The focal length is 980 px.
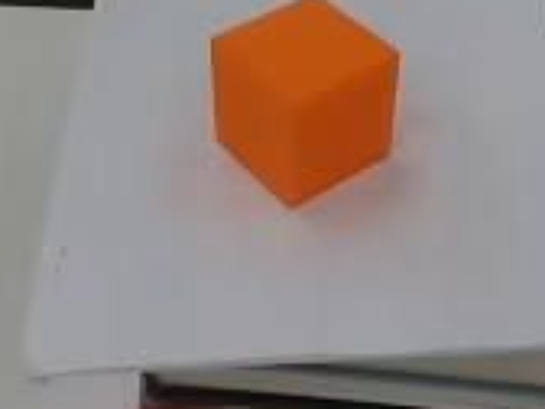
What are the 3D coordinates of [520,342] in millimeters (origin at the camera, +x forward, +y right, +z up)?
(321, 80, -44)

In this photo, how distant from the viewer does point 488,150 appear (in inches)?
15.03

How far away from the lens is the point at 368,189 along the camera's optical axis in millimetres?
370

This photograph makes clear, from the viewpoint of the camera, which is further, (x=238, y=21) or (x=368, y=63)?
(x=238, y=21)

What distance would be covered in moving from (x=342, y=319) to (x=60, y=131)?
381 mm

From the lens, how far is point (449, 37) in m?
0.434

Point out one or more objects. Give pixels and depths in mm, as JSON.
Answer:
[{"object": "orange cube", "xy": [303, 99], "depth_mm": 336}]

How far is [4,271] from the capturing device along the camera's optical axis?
1.882 ft

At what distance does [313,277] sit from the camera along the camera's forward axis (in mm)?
342

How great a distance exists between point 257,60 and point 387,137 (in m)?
0.061

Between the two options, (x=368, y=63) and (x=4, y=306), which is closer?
(x=368, y=63)

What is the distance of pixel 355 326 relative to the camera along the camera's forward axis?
1.074ft

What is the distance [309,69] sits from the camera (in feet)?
1.134

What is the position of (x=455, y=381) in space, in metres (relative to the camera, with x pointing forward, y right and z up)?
(0.372, 0.068, -0.066)

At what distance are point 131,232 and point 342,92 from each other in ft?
0.303

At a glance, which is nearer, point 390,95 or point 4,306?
point 390,95

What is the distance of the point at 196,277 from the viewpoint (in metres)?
0.344
